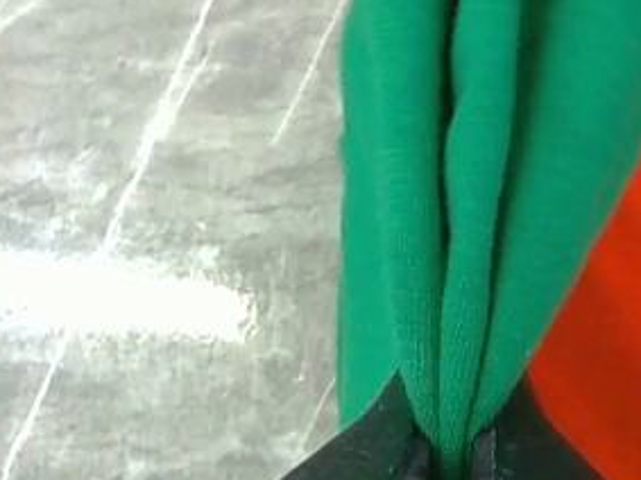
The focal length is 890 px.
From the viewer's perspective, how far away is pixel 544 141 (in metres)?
0.105

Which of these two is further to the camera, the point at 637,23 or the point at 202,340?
the point at 202,340

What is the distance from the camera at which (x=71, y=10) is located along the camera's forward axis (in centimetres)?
35.0

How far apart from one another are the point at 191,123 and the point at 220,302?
66 millimetres

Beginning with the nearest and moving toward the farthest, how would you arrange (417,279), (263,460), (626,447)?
(417,279), (626,447), (263,460)

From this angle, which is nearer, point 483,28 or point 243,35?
point 483,28

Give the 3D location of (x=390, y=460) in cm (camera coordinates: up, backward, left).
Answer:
(-2.3, -9.2, -0.7)

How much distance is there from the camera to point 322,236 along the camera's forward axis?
328 millimetres

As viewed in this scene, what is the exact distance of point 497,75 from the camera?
10.4cm

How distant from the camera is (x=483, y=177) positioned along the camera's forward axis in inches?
4.01

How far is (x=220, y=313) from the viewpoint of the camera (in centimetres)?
33.1

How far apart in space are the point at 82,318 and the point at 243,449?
0.074 metres

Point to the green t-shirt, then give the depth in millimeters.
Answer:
[492, 139], 102 millimeters

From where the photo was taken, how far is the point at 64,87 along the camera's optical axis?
1.142 feet

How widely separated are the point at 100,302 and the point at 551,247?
259mm

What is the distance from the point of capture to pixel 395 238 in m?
0.105

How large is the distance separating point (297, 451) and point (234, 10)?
0.533ft

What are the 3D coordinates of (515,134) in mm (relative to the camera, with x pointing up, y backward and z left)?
(13, -106, -24)

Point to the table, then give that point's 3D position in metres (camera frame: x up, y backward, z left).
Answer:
[28,93], at (0.053, -0.350, 0.104)
